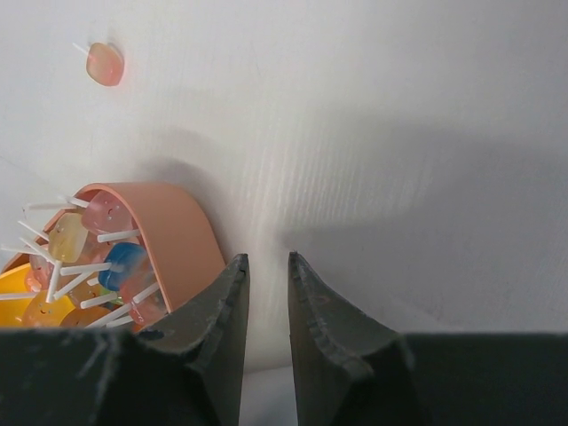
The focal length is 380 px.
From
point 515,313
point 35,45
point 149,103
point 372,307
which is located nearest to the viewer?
point 515,313

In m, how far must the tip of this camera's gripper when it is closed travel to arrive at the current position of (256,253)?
0.023

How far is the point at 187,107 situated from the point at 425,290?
0.444 ft

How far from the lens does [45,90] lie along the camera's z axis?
269 mm

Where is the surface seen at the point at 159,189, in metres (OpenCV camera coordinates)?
(-0.057, -0.011, 0.172)

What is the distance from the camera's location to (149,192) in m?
0.166

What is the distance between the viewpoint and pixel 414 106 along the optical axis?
0.126 metres

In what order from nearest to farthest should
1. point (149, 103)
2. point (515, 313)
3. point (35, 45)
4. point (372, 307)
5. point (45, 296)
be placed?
1. point (515, 313)
2. point (372, 307)
3. point (45, 296)
4. point (149, 103)
5. point (35, 45)

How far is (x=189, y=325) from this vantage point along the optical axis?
7.9 cm

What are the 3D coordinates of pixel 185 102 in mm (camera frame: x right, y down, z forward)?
(-49, -54, 187)

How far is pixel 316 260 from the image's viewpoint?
0.154 metres

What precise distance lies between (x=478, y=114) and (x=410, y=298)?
0.208 ft

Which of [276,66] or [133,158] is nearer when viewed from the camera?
[276,66]

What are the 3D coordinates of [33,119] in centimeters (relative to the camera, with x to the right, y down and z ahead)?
(-19.3, -7.2, 28.6)

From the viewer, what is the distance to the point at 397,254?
134 mm

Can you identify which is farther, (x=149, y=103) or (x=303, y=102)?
(x=149, y=103)

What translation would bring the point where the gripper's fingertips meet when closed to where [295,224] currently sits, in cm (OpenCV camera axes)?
(1.1, -1.4, 0.9)

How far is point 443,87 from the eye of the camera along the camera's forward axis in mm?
121

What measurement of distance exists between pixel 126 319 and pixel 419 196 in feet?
0.409

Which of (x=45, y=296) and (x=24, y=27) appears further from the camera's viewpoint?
(x=24, y=27)

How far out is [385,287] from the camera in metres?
0.138

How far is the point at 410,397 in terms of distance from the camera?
0.032 meters

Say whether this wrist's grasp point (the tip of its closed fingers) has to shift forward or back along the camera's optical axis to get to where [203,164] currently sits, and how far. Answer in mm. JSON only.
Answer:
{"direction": "forward", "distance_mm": 35}

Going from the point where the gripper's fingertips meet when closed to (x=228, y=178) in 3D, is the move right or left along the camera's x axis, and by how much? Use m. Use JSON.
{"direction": "left", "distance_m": 0.019}

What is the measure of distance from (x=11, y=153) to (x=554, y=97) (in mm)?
370

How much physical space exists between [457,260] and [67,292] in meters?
0.156

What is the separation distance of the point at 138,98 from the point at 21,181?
17.7 centimetres
